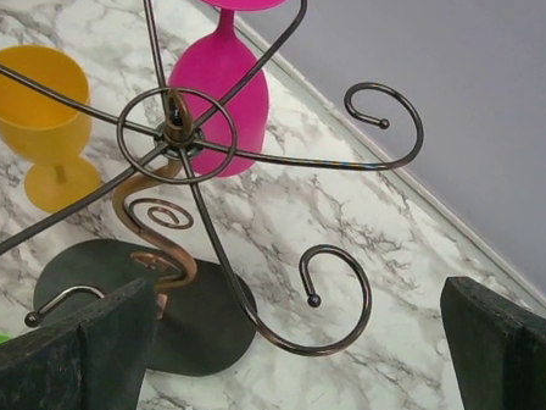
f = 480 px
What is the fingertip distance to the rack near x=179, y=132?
About 0.113 meters straight-line.
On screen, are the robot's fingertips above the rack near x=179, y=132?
No.
